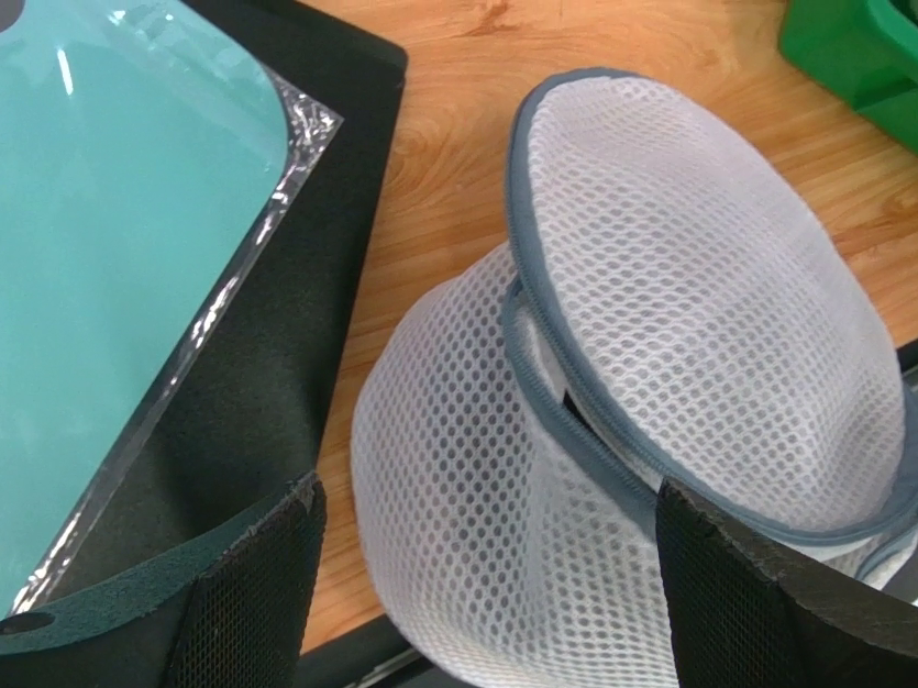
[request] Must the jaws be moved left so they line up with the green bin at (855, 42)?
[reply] No.
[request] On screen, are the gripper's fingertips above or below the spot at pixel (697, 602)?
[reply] The gripper's fingertips appear above the spot at pixel (697, 602) in the 2D image.
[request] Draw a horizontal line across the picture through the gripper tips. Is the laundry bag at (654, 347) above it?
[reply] Yes.
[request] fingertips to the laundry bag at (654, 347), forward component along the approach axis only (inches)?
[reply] That'd be 1.7 in.
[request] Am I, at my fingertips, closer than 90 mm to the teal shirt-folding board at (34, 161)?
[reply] No.
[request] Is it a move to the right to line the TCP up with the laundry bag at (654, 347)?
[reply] Yes.
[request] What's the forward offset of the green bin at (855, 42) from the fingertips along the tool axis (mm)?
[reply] The green bin at (855, 42): 247 mm.
